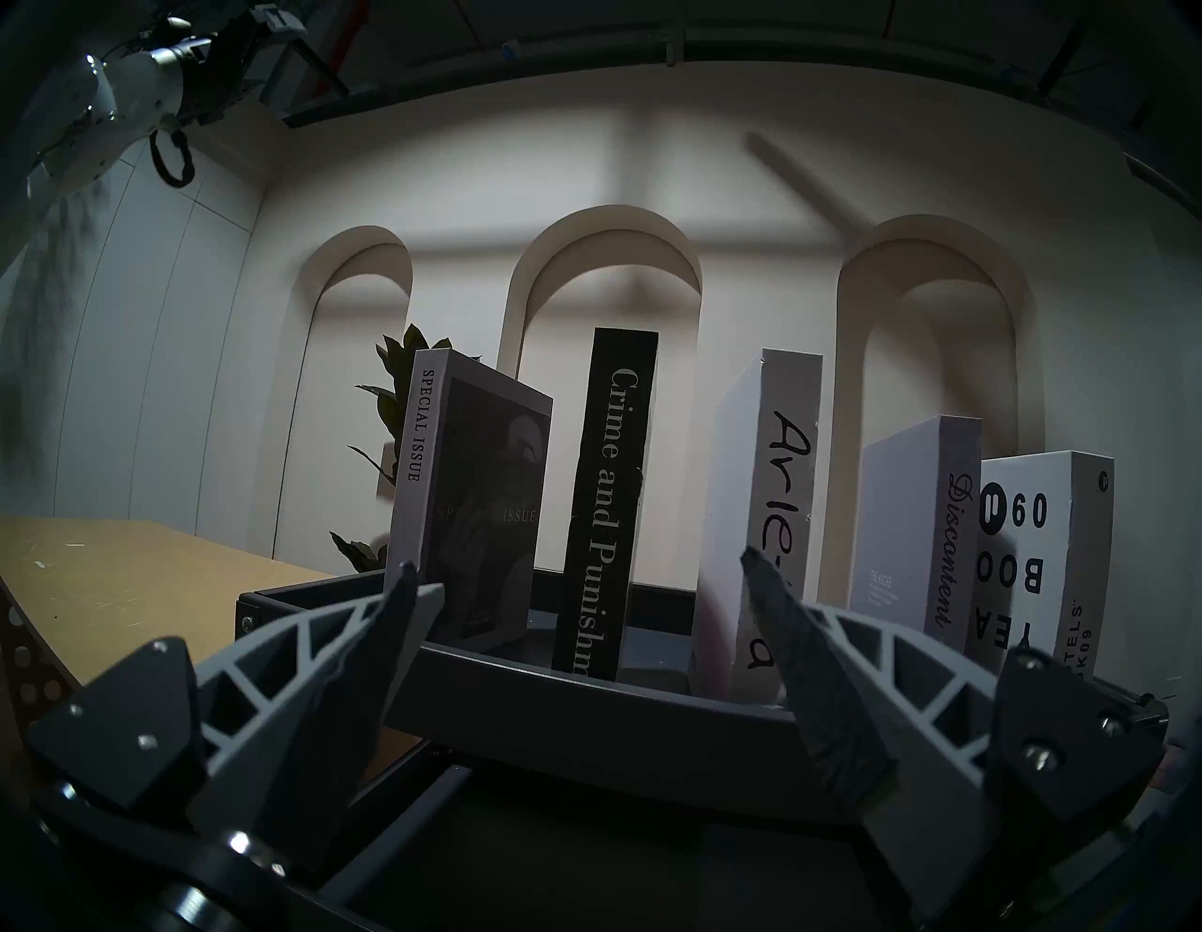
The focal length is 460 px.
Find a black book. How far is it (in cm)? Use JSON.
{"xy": [598, 558], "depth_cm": 27.6}
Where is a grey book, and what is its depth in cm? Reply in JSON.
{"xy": [920, 477], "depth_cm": 29.2}
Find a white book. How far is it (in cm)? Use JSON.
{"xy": [766, 422], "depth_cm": 28.2}
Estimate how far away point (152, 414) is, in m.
1.890
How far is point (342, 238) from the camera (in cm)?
219.2
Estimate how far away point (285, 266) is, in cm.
221.1
